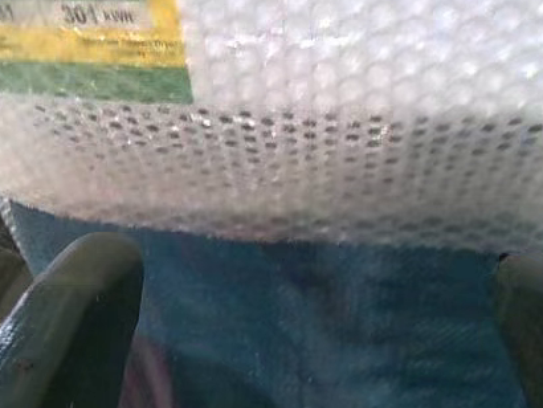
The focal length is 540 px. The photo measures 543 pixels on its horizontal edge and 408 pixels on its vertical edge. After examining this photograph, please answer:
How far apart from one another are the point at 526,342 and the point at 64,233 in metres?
0.21

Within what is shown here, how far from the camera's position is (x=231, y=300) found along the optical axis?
0.26 metres

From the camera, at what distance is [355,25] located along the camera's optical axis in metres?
0.16

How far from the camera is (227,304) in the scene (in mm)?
257

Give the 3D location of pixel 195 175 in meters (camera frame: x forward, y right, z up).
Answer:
(0.207, -0.029, 0.011)

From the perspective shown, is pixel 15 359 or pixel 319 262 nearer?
pixel 15 359

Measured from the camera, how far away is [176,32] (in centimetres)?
16.6

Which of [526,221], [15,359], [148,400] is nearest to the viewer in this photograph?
[15,359]

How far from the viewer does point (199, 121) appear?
7.41 inches

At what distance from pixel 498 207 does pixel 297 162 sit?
7.6 cm

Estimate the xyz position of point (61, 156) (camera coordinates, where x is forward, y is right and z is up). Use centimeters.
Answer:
(21.4, -8.4, 1.9)

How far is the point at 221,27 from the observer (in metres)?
0.16

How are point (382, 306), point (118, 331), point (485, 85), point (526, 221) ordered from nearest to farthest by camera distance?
point (118, 331)
point (485, 85)
point (526, 221)
point (382, 306)

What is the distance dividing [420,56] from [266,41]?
4.6 centimetres

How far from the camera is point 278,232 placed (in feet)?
0.73

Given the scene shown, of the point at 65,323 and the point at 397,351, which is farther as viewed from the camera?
the point at 397,351

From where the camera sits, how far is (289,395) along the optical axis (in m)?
0.28

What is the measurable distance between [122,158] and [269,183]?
0.190 ft

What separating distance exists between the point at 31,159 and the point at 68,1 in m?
0.08

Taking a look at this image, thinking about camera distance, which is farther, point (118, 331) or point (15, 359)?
point (118, 331)

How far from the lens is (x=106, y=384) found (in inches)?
3.08

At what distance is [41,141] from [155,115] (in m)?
0.05

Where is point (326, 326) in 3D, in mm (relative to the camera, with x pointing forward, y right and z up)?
(255, 26, -58)
